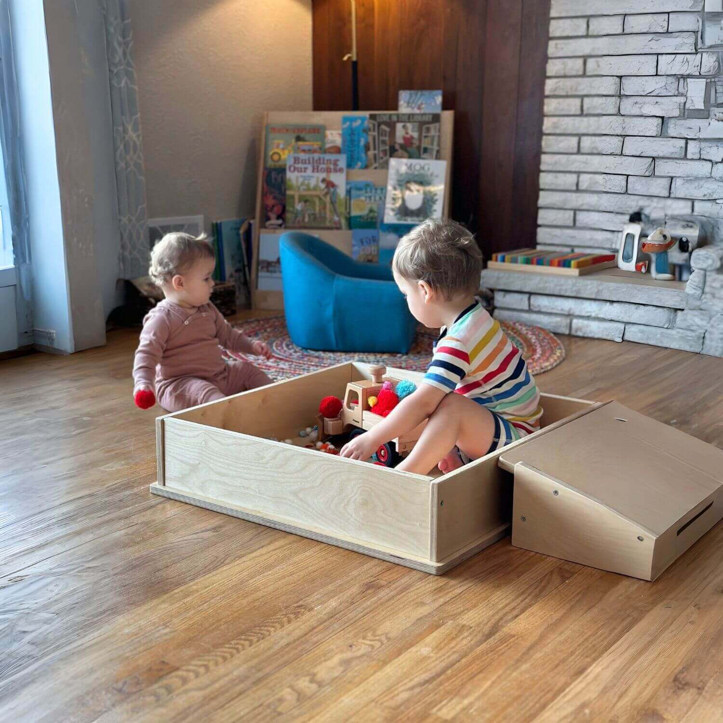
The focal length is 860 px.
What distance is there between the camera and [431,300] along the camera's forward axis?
1934mm

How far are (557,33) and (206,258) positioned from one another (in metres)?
2.61

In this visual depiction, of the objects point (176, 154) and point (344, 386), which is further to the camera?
point (176, 154)

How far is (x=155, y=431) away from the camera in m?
2.23

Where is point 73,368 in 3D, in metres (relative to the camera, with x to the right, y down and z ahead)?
(-1.10, 0.03, 3.28)

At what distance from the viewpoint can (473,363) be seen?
1.90 metres

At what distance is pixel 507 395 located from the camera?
200cm

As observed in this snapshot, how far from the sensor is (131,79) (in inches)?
150

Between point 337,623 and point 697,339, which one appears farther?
point 697,339

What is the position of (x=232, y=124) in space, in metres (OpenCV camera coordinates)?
(-0.68, -1.25, 4.54)

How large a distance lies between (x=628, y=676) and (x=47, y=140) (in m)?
2.89

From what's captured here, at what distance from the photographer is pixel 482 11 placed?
4441 mm

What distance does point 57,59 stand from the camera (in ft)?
10.7

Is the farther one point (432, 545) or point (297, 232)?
point (297, 232)

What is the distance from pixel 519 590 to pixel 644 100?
3174 mm

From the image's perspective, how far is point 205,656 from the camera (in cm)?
137

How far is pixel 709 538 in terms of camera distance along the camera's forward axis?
6.00ft

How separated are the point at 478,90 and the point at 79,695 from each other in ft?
12.9

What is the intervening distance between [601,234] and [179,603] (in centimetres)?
336

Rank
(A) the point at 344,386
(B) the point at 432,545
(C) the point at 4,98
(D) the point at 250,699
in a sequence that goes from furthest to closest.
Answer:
(C) the point at 4,98
(A) the point at 344,386
(B) the point at 432,545
(D) the point at 250,699

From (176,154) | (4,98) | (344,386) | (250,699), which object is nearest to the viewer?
(250,699)

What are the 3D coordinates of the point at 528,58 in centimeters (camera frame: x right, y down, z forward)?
(85, -154, 438)

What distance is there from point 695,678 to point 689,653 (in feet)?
0.25
